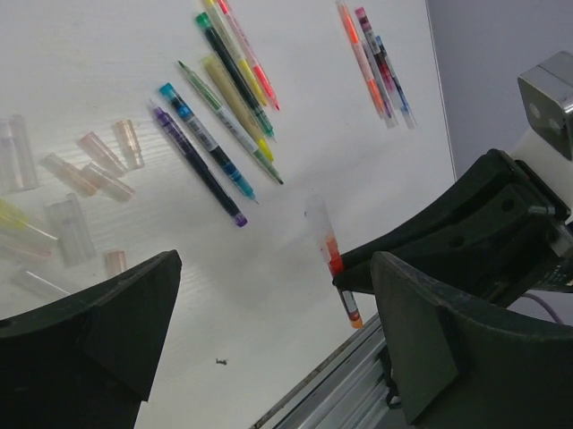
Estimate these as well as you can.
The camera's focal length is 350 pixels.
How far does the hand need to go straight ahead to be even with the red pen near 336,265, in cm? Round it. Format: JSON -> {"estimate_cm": 4}
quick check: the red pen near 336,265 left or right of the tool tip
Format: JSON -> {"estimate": "right"}
